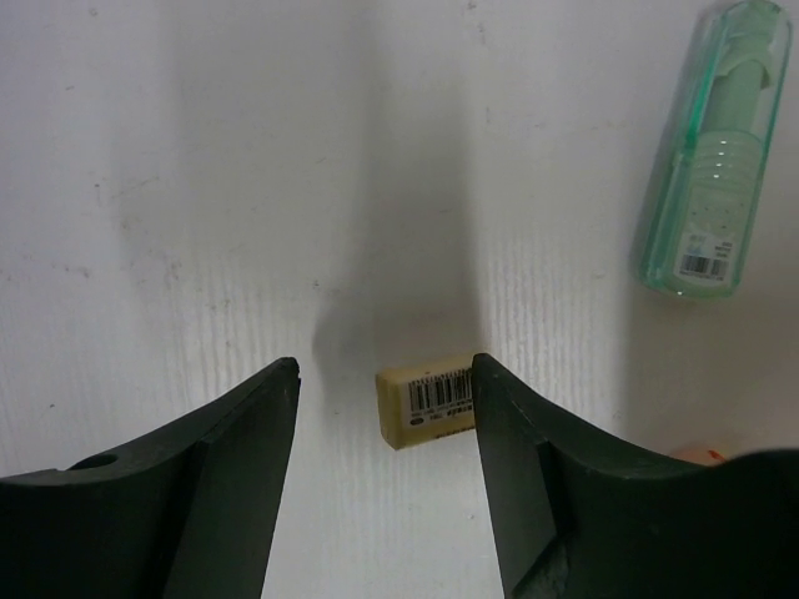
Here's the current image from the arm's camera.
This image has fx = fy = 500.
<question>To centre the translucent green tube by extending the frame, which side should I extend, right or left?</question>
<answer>right</answer>
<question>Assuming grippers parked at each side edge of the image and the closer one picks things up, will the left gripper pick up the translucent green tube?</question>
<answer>no</answer>
